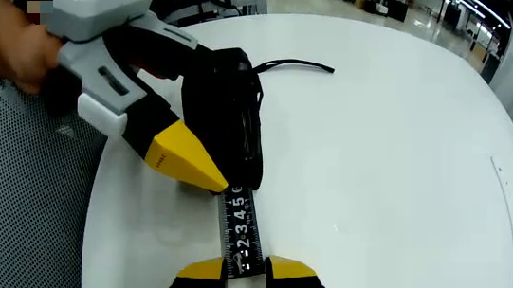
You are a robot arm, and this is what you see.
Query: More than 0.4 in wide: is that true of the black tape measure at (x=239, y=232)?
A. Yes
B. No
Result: A. Yes
